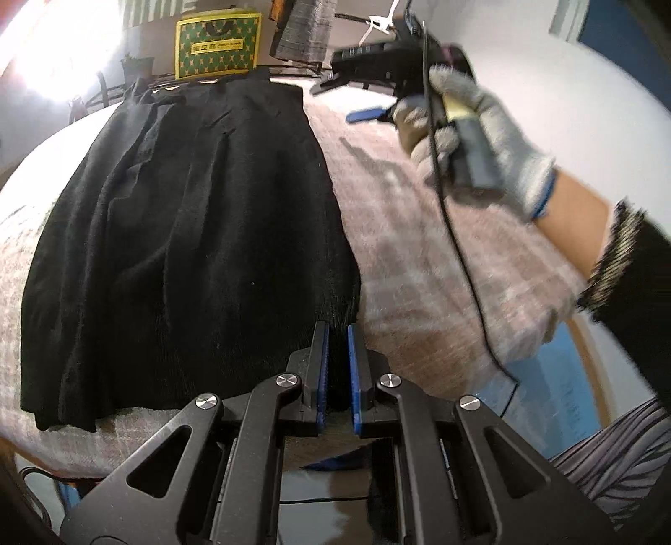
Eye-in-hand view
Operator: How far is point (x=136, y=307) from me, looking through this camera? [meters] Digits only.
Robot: 0.119
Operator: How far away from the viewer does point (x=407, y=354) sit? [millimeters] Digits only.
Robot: 151
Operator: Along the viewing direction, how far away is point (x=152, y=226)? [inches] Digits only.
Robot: 6.1
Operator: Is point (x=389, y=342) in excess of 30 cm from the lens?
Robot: No
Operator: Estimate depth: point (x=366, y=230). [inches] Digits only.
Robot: 8.3
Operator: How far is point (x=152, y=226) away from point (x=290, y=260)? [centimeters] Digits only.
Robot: 11.0
